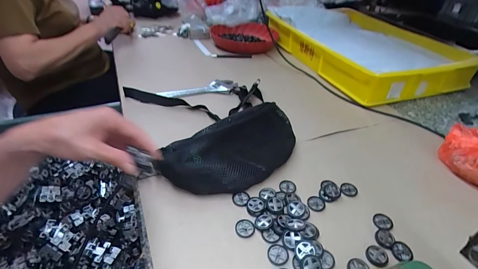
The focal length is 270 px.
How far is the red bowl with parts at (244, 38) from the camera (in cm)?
99.3
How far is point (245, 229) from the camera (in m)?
0.384
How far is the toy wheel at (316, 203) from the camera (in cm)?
43.1
